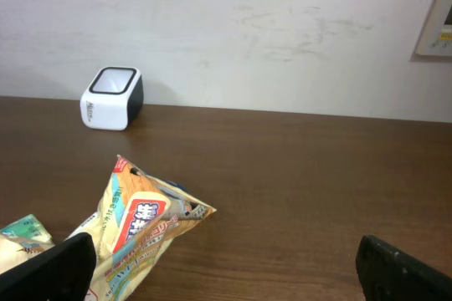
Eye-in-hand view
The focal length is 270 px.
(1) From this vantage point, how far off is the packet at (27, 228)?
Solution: 10.6 in.
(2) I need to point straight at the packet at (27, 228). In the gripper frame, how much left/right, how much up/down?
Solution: 7.8 in left, 4.4 in down.
